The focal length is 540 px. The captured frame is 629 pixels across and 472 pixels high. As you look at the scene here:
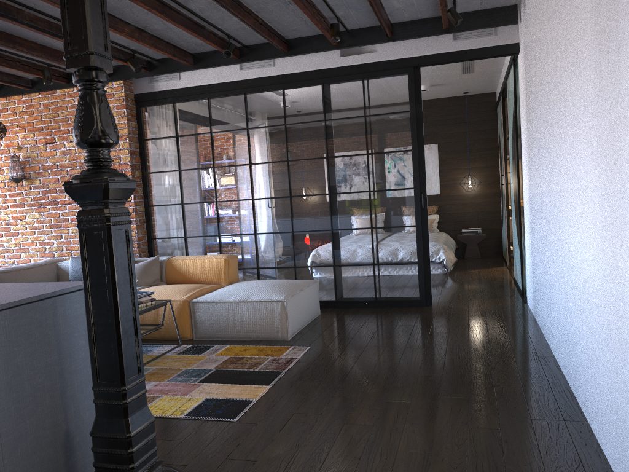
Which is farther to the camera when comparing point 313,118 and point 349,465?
point 313,118

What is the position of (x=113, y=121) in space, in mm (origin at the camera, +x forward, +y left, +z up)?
(2083, 769, 449)

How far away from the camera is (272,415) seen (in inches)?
115

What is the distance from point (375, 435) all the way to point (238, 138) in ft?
13.1

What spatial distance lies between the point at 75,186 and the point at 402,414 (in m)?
1.92

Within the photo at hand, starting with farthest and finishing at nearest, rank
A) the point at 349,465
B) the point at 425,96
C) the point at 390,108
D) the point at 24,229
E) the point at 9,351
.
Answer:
the point at 425,96, the point at 24,229, the point at 390,108, the point at 349,465, the point at 9,351

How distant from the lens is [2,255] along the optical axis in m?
6.60

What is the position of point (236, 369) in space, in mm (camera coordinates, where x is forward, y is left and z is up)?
(3774, 538, -897)

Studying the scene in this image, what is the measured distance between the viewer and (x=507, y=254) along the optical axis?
7.88 m

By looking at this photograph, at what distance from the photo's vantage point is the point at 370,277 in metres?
5.59

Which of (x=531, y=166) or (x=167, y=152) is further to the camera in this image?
(x=167, y=152)

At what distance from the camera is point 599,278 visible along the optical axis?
2244 millimetres

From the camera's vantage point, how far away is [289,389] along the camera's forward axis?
333 cm

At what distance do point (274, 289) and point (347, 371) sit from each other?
1384 mm

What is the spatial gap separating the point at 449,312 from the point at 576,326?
7.72 ft

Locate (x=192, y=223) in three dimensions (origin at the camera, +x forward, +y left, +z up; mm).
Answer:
(6093, 1364, 180)

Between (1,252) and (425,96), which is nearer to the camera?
(1,252)

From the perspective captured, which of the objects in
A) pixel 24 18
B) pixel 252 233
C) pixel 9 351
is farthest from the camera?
pixel 252 233

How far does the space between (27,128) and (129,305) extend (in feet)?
17.0

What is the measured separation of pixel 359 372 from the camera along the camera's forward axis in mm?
3564

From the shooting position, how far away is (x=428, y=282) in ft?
17.9

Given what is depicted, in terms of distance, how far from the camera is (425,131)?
941 centimetres

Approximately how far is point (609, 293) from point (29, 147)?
6.31m
